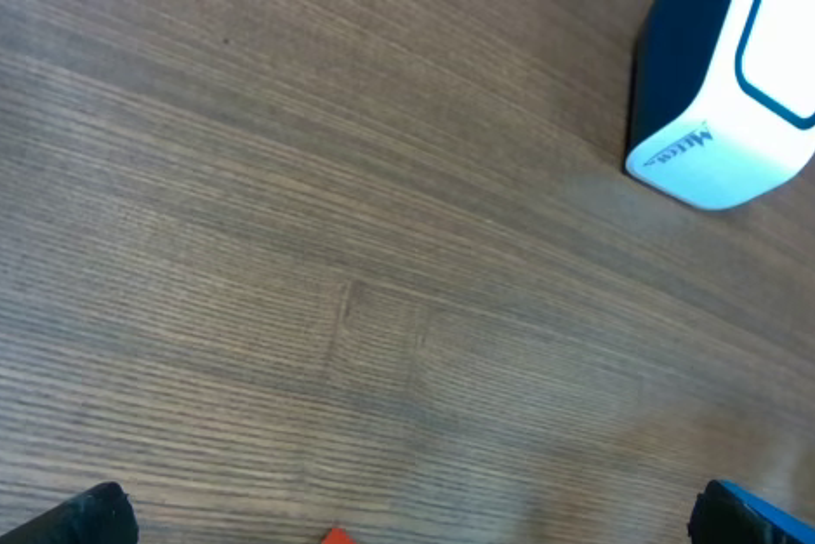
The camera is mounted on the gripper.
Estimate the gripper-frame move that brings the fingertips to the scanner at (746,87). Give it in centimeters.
16 centimeters to the right, 5 centimeters up, 21 centimeters forward
